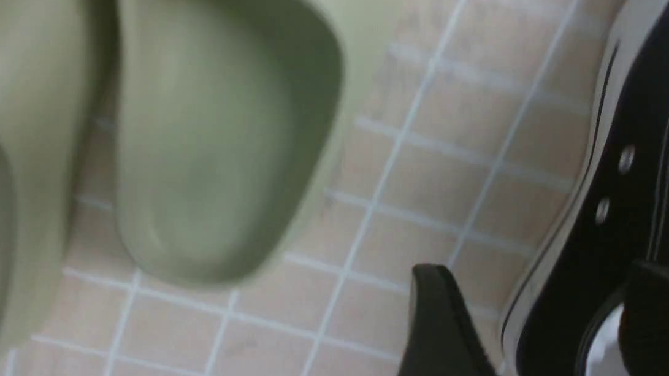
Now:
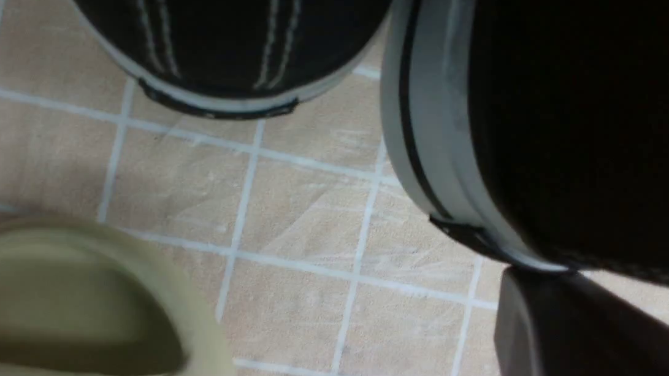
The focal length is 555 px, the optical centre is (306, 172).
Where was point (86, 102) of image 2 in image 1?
out of view
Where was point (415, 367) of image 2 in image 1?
out of view
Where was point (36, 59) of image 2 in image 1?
out of view
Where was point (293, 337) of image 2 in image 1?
out of view
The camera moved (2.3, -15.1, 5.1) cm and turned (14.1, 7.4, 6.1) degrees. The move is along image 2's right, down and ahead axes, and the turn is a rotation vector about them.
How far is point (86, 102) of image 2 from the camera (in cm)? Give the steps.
In image 1: out of view, so can't triangulate
Estimated depth ≈ 20.1 cm
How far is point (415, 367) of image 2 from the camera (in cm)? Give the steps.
In image 1: out of view, so can't triangulate
Estimated depth ≈ 21.7 cm
